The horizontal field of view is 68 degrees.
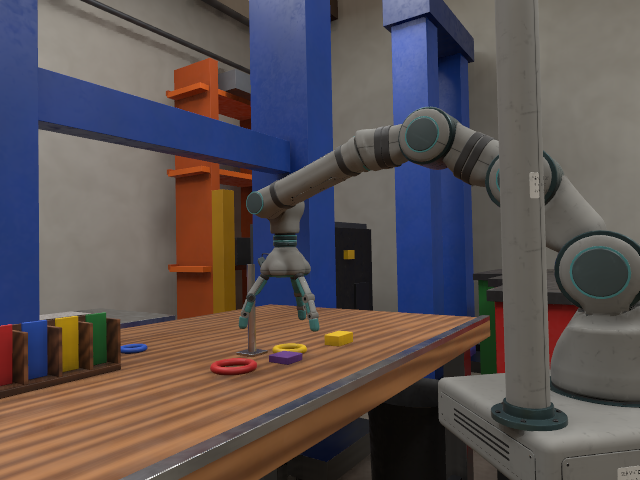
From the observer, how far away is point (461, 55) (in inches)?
175.00

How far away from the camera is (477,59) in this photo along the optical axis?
480.7 cm

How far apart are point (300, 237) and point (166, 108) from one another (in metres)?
0.957

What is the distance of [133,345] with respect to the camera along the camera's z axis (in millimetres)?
1341

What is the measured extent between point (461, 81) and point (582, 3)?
1.258 meters

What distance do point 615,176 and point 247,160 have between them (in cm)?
348.7

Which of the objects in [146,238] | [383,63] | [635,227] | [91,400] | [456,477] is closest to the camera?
[91,400]

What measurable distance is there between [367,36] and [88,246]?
383.0 cm

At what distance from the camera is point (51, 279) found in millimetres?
3845

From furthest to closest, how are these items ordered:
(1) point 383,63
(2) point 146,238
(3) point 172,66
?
(1) point 383,63, (3) point 172,66, (2) point 146,238

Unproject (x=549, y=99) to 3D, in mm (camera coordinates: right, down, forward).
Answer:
(2163, -1324, 4429)

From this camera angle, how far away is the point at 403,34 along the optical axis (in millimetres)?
3808

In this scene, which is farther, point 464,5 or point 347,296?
point 464,5

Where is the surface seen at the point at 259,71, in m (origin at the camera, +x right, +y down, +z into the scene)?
(-0.345, -0.961, 2.682)

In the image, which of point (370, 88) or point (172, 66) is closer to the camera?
point (172, 66)

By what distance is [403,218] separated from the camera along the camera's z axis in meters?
3.796

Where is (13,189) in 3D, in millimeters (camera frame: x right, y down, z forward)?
(-851, -140, 1305)

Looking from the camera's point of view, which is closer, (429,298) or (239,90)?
(429,298)

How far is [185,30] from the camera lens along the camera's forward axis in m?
5.078

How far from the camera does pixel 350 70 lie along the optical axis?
18.541 feet

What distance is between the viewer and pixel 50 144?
3869 mm

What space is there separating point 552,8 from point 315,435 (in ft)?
16.096

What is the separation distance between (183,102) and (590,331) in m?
4.413
